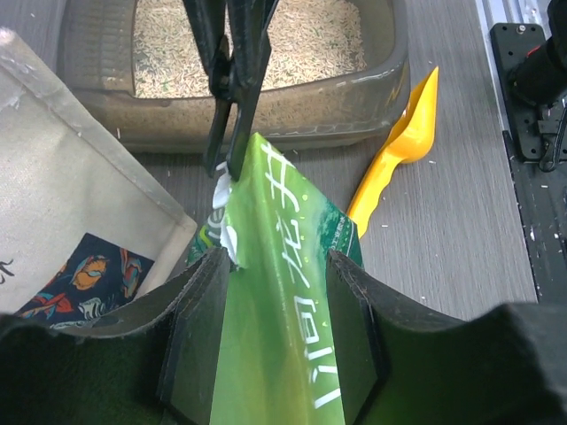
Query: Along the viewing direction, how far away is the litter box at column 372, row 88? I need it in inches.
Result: Estimated at 12.1 in.
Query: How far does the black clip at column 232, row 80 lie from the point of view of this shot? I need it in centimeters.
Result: 18.2 cm, roughly.
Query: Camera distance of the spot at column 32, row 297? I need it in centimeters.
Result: It's roughly 19.5 cm from the lens.
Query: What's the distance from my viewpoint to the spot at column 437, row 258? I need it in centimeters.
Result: Estimated at 37.9 cm.
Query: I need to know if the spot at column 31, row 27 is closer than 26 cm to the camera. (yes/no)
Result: No.
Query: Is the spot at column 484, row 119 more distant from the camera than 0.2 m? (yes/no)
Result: Yes.
